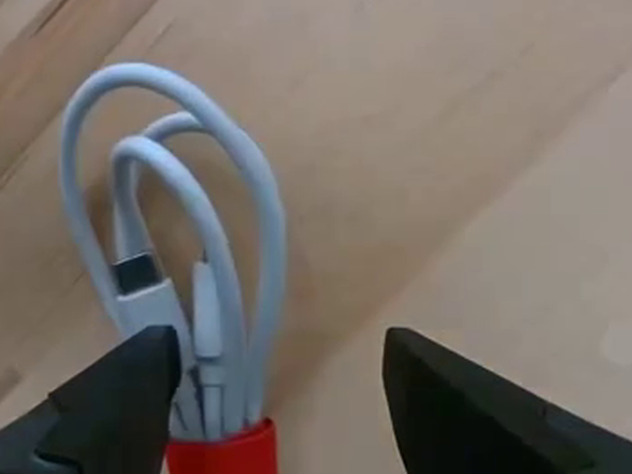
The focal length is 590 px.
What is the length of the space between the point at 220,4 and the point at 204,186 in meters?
0.037

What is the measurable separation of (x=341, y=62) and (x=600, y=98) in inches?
2.60

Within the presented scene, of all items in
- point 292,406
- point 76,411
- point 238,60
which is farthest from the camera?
point 292,406

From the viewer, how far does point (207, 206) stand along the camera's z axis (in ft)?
0.336

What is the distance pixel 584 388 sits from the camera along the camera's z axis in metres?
0.170

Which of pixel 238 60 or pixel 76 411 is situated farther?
pixel 238 60

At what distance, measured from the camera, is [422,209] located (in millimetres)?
142

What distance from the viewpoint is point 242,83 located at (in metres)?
0.122

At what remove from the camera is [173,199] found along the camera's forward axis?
0.119m

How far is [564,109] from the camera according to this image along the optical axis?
0.147 metres

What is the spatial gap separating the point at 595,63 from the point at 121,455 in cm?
13.6

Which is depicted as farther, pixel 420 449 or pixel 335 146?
pixel 335 146

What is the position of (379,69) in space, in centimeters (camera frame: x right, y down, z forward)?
(1.3, -3.6, 13.0)

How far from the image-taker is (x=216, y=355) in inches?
4.24

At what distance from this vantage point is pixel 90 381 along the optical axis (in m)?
0.077

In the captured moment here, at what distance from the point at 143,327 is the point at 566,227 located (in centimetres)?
10.8

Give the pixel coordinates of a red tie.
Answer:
[220, 465]

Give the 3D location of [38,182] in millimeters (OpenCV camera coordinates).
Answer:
(-56, -11, 113)
